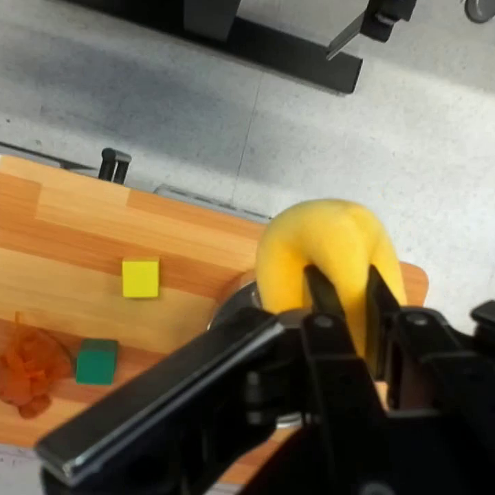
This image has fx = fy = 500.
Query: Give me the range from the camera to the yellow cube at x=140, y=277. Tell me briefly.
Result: The yellow cube at x=140, y=277 lies at roughly 41.0 centimeters from the camera.
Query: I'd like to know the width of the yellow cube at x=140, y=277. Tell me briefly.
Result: A grasp on the yellow cube at x=140, y=277 requires a jaw opening of about 3.0 centimeters.
